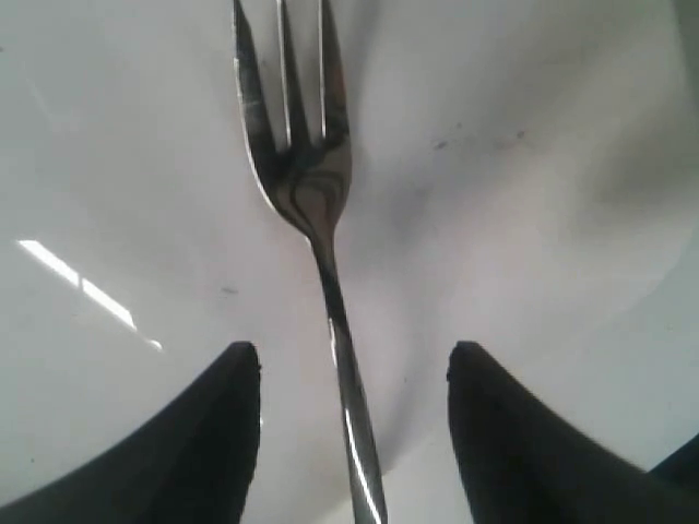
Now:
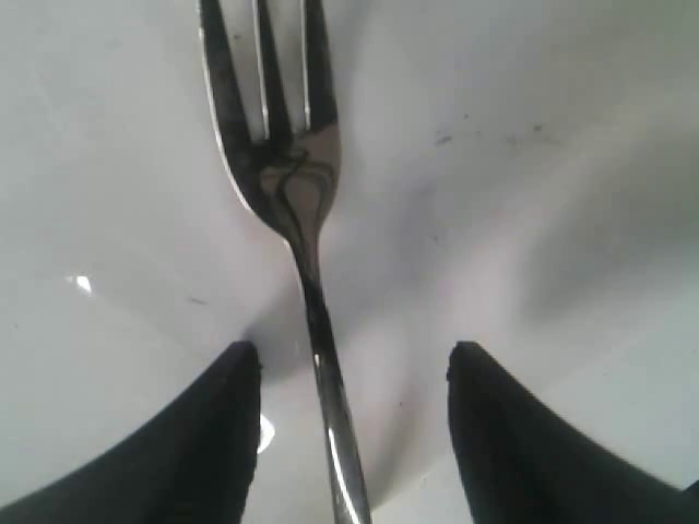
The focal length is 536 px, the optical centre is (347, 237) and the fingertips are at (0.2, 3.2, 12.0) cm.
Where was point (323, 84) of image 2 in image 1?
[337, 103]
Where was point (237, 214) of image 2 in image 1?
[261, 213]
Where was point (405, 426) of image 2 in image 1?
[411, 398]
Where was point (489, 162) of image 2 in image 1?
[479, 165]
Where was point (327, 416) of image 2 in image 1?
[343, 398]
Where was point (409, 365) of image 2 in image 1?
[412, 344]
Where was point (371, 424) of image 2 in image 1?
[381, 397]
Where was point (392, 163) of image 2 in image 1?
[396, 168]
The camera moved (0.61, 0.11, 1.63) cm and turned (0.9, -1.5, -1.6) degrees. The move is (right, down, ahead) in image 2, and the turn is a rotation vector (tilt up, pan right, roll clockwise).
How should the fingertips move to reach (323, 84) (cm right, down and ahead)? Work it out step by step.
In image 1: (337, 103)
Lens distortion: small
With the camera's turn undone = (337, 103) rotated by (-0.9, 1.5, 1.6) degrees = (355, 112)
Shift in x = 355 − 323 = 32 px
Pixels from centre = 355 − 347 = 8 px
Depth = (focal length × move right − pixels from centre × move ahead) ÷ shift = (536 × 0.61 − 8 × 1.63) ÷ 32 = (326.96 − 13.04) ÷ 32 = 313.92 ÷ 32 = 9.8 cm
Right of the camera = (x − centre x) × depth ÷ focal length = (323 − 347) × 9.8 ÷ 536 = -0.4 cm
Down from the camera = (y − centre y) × depth ÷ focal length = (84 − 237) × 9.8 ÷ 536 = -2.8 cm
Offset = (right, down, depth) − fingertips = (-0.4, -2.8, 9.8) − (0.2, 3.2, 12.0) = (-0.6, -6.0, -2.2) cm
Between the fingers? no
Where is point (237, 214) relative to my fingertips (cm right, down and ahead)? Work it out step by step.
In image 1: (261, 213)
Lens distortion: small
With the camera's turn undone = (261, 213) rotated by (-0.9, 1.5, 1.6) degrees = (276, 219)
Shift in x = 276 − 237 = 39 px
Pixels from centre = 276 − 347 = -71 px
Depth = (focal length × move right − pixels from centre × move ahead) ÷ shift = (536 × 0.61 − (-71) × 1.63) ÷ 39 = (326.96 − (-115.73)) ÷ 39 = 442.69 ÷ 39 = 11.4 cm
Right of the camera = (x − centre x) × depth ÷ focal length = (237 − 347) × 11.4 ÷ 536 = -2.3 cm
Down from the camera = (y − centre y) × depth ÷ focal length = (214 − 237) × 11.4 ÷ 536 = -0.5 cm
Offset = (right, down, depth) − fingertips = (-2.3, -0.5, 11.4) − (0.2, 3.2, 12.0) = (-2.5, -3.7, -0.6) cm
Between the fingers? no
